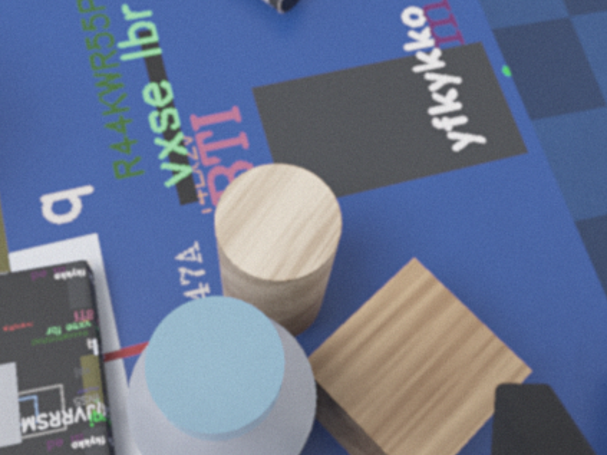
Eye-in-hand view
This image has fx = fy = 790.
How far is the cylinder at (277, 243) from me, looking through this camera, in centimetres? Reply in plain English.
In camera coordinates, the cylinder at (277, 243) has a depth of 24.7 cm.
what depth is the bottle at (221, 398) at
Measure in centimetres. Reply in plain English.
Looking through the camera, the bottle at (221, 398) is about 16.8 cm away.
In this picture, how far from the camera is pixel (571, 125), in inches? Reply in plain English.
Pixel (571, 125) has a depth from the camera of 14.3 in.
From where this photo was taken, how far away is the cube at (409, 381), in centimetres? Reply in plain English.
The camera is separated from the cube at (409, 381) by 25.7 cm.
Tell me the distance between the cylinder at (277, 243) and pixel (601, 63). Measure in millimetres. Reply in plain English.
The cylinder at (277, 243) and pixel (601, 63) sit about 218 mm from each other.
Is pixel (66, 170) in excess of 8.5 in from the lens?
Yes.
